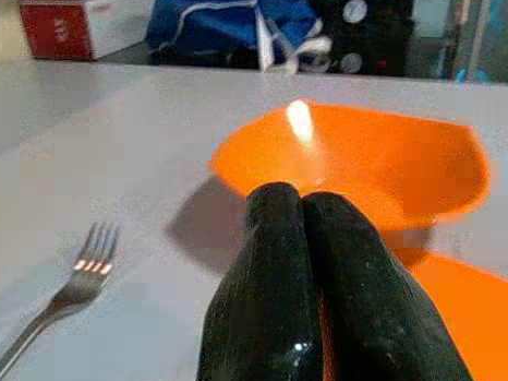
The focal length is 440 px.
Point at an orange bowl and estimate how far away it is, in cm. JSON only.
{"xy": [313, 140], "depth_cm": 38.1}
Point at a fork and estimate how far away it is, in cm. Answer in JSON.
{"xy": [79, 293], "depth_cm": 26.6}
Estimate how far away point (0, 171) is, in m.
0.420
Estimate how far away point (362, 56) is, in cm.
97.8
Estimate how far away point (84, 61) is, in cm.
84.8
